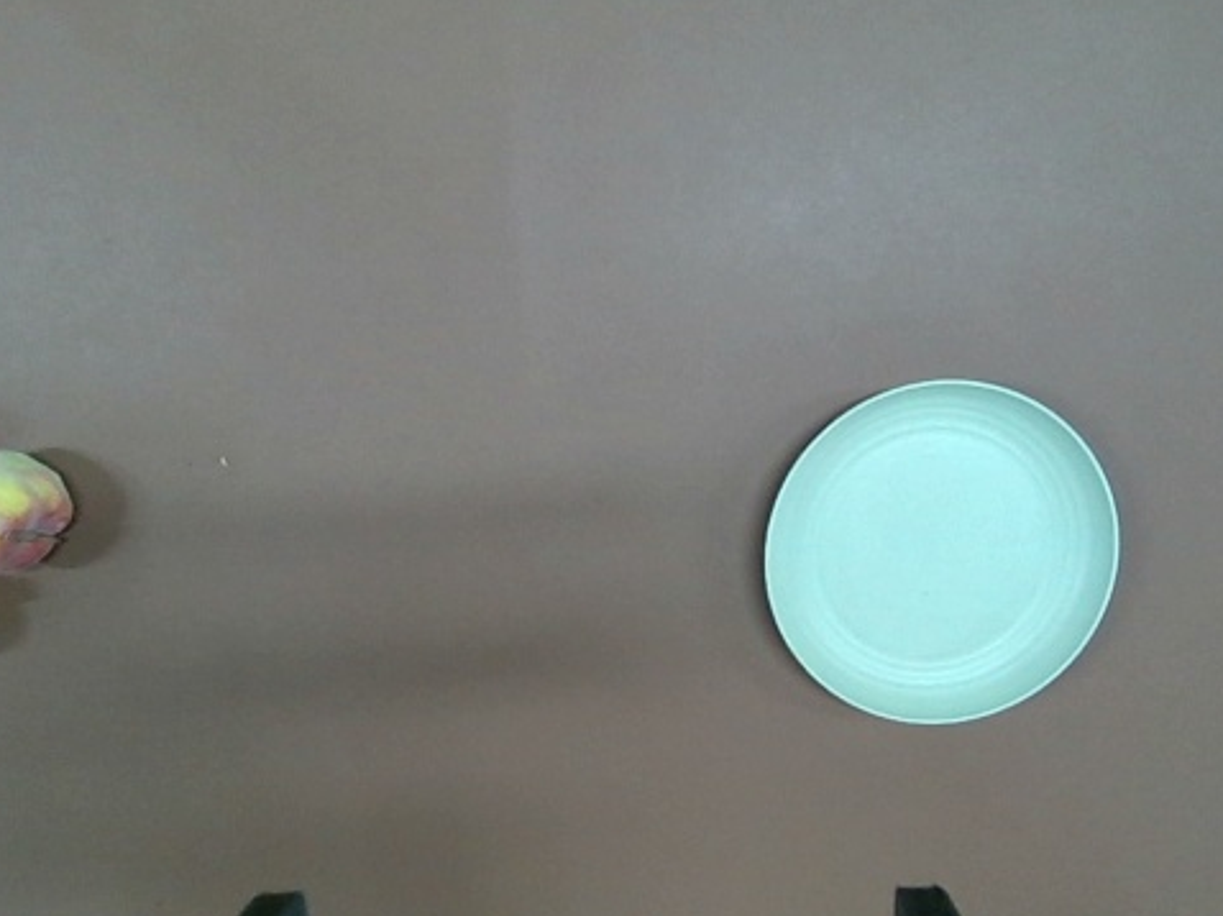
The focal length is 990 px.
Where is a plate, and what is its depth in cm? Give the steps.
Location: (945, 523)
Edge pixels: (766, 552), (1116, 552)
Size in pixels = 1116 - 766 = 350 px
Actual size ≈ 22.4 cm
Distance = focal length * actual size / size in pixels = 990 * 22.4 / 350 = 63.4 cm
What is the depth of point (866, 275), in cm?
61.6
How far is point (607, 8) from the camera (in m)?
0.59
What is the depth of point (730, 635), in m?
0.67
